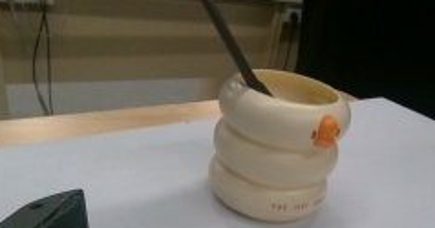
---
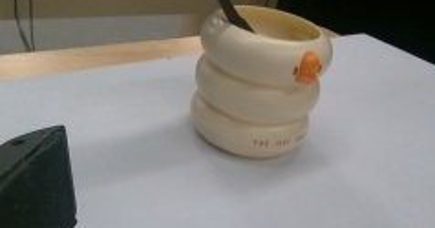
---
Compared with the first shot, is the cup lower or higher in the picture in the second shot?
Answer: higher
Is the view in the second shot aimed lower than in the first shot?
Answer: yes
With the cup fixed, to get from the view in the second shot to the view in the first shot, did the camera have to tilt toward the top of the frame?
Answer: yes
